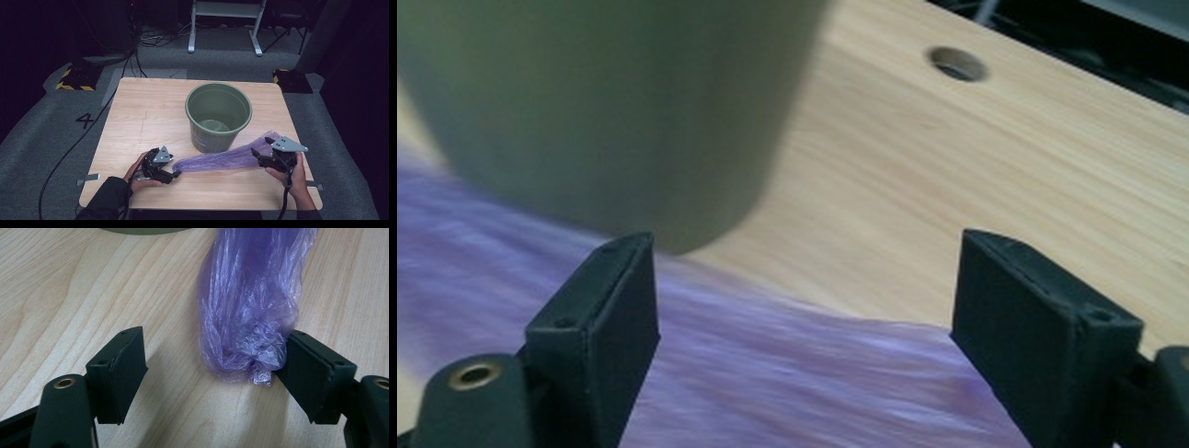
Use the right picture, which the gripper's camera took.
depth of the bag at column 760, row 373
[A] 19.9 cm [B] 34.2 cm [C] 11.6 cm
[A] 19.9 cm
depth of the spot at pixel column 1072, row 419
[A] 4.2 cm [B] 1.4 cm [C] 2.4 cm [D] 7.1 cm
[D] 7.1 cm
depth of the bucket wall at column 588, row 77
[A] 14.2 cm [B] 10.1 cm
[A] 14.2 cm
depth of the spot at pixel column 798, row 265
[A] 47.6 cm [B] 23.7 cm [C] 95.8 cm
[B] 23.7 cm
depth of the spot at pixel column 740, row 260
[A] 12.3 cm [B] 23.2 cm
[B] 23.2 cm
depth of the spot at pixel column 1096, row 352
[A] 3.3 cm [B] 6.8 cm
[B] 6.8 cm
